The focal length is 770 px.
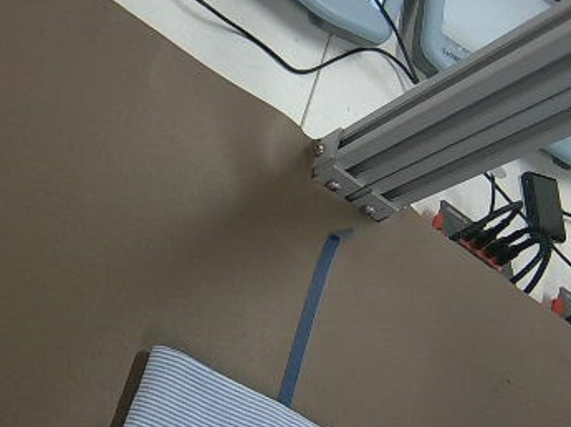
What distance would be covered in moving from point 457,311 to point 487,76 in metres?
0.217

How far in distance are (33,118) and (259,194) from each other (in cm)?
15.1

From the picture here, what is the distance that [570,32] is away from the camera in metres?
0.381

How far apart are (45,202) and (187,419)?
14.0cm

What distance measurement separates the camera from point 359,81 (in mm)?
756

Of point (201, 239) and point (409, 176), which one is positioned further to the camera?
point (409, 176)

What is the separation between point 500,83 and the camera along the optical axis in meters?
0.417

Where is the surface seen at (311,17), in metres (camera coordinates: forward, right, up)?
(0.743, 0.023, 0.183)

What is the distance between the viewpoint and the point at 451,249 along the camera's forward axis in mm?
595

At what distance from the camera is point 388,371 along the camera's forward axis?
0.520 metres

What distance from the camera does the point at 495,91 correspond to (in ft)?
1.407

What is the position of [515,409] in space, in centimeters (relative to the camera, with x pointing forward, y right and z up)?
(58.6, 16.9, -14.6)

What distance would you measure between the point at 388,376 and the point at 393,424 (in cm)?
3.1

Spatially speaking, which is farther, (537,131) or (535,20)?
(537,131)

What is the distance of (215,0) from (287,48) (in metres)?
0.079

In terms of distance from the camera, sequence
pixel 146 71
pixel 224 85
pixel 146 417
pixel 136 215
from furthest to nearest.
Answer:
1. pixel 224 85
2. pixel 146 71
3. pixel 136 215
4. pixel 146 417

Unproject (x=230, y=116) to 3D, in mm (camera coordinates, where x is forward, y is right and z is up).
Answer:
(503, -36, 63)

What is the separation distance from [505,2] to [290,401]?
2.015 feet

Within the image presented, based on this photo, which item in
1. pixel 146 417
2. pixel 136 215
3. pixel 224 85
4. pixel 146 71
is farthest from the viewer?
pixel 224 85

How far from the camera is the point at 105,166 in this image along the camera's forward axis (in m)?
0.435

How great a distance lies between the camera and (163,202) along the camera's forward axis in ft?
1.483

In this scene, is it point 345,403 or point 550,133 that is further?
point 345,403

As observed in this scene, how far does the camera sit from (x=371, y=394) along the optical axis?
1.660 feet
